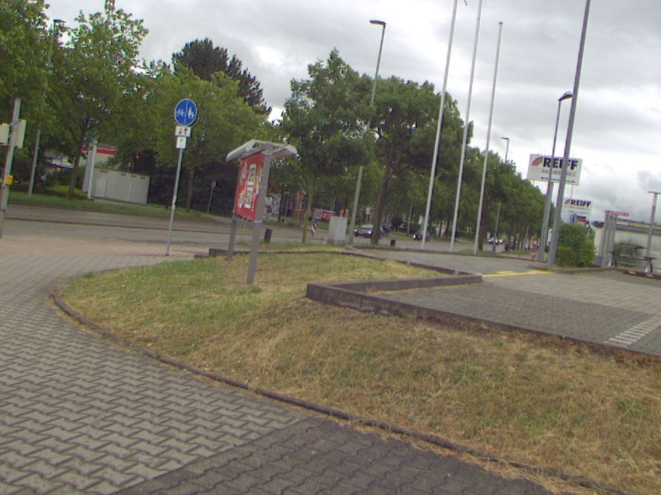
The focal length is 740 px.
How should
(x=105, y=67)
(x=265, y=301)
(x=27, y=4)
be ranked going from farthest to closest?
(x=105, y=67) → (x=27, y=4) → (x=265, y=301)

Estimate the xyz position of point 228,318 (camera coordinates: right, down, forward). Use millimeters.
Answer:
(-955, 644, 7052)

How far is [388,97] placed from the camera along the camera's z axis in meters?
34.3

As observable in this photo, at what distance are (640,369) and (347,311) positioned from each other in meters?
2.46

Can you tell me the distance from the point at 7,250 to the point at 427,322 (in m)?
10.3

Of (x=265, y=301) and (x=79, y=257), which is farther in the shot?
(x=79, y=257)

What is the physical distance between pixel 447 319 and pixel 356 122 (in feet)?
80.3

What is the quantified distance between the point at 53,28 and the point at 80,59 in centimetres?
229

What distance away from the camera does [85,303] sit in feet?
27.0

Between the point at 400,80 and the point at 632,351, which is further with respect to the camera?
the point at 400,80

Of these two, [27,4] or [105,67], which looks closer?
[27,4]

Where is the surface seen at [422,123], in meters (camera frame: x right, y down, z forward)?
(4.77, -6.17, 37.93)

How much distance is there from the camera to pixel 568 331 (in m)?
6.87

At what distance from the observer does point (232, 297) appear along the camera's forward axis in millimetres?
8109

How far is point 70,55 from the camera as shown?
4693cm

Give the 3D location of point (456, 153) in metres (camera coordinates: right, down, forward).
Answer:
(6.43, -4.62, 37.61)

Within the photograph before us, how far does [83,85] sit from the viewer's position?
43885 mm

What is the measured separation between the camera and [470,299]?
850 cm

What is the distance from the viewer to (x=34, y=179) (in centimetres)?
4322

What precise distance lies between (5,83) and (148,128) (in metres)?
18.0

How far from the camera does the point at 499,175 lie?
60.2 meters

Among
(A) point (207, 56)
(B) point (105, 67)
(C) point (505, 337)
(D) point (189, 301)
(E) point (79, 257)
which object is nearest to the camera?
(C) point (505, 337)

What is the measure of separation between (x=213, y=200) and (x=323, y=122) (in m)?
46.7
